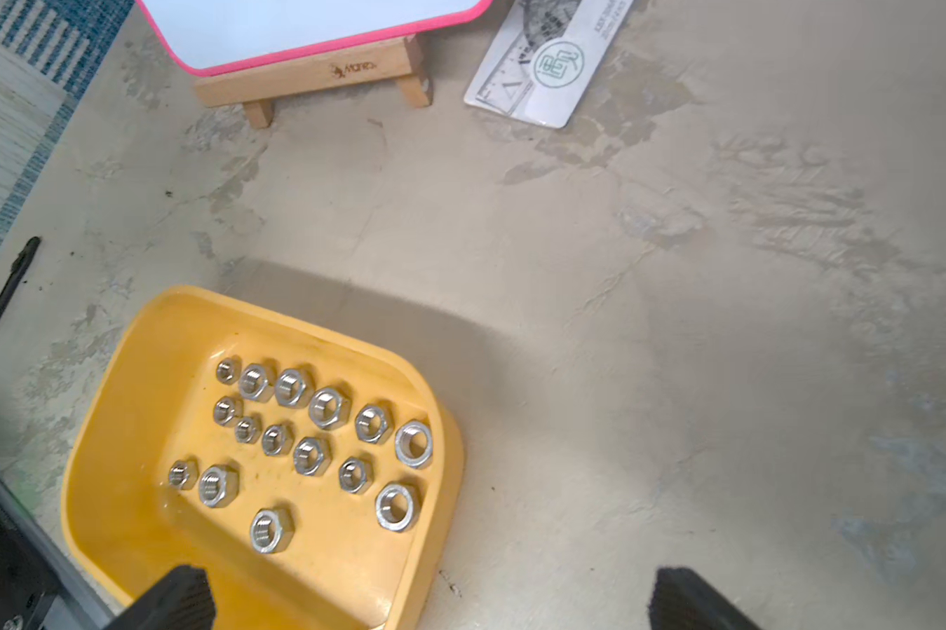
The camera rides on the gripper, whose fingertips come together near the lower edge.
### What's the horizontal offset of the silver nut at (x=398, y=501) from the tool tip in this view?
1) 0.8in left 2) 0.8in right
1

### How far ahead along the tool axis is the silver nut at (x=398, y=501) from the TCP?
1) 5.8in 2) 3.3in
1

